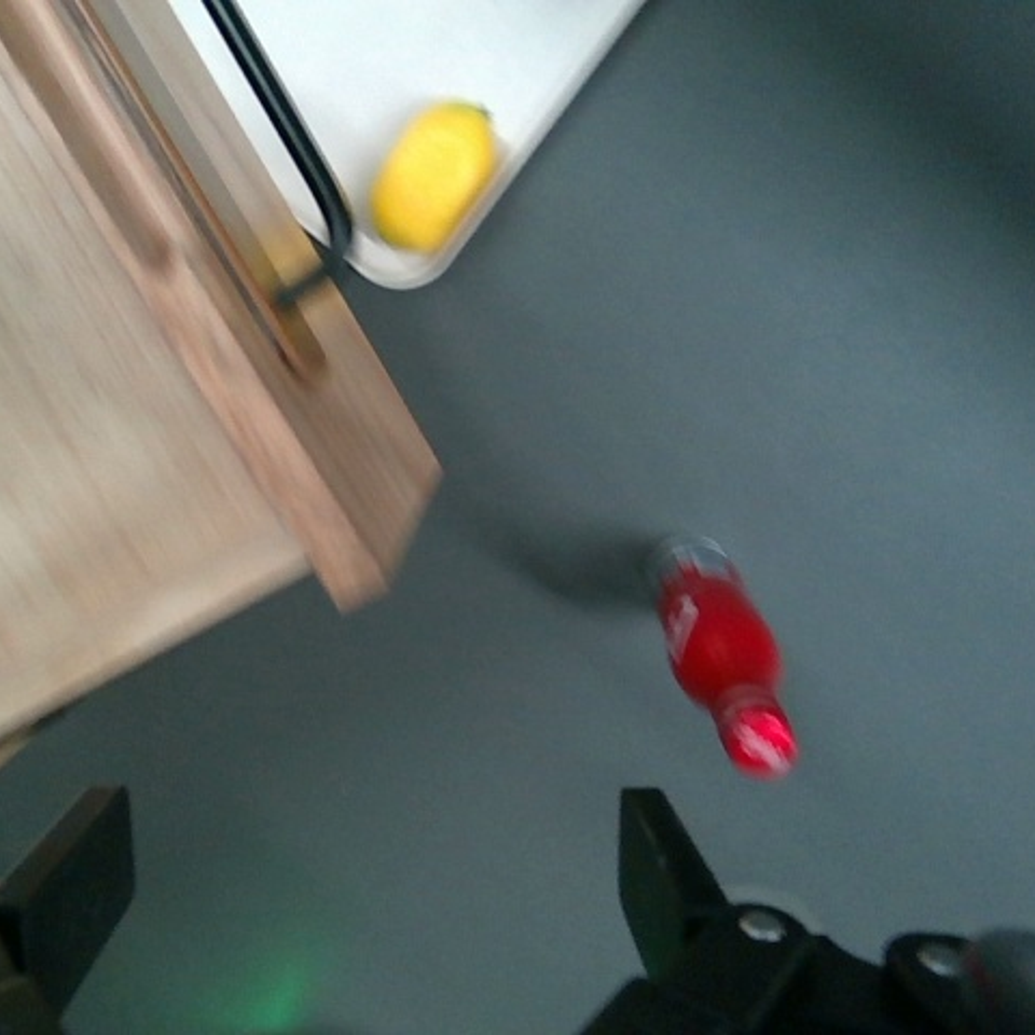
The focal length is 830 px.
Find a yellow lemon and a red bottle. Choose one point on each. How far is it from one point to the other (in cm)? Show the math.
Yellow lemon: at (432, 173), depth ≈ 42.1 cm
Red bottle: at (723, 645), depth ≈ 39.6 cm
Gap in the image plane ≈ 27.4 cm
Depth gap = 42.1 − 39.6 = 2.5 cm
Distance = √(gap in the image plane² + depth gap²) = √(27.4² + 2.5²) = 27.5 cm
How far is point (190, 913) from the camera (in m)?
0.655
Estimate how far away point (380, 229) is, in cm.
44.3
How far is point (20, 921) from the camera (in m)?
0.107
